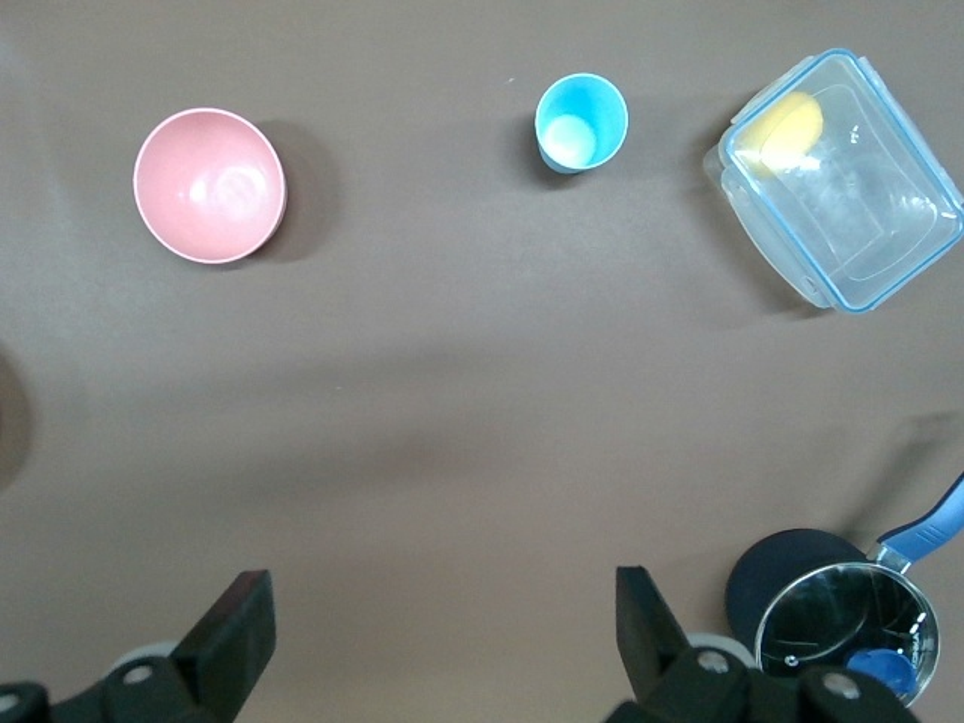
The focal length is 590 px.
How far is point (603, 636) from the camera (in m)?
0.633
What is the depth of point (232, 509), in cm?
61.8
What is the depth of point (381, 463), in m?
0.608
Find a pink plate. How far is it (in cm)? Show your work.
Location: (208, 176)
Edge pixels: (157, 237), (261, 134)
Apparent size = sqrt((261 - 157)^2 + (237 - 134)^2) = 146 px
Real size ≈ 13.7 cm
Depth = focal length * real size / apparent size = 590 * 13.7 / 146 = 55.4 cm
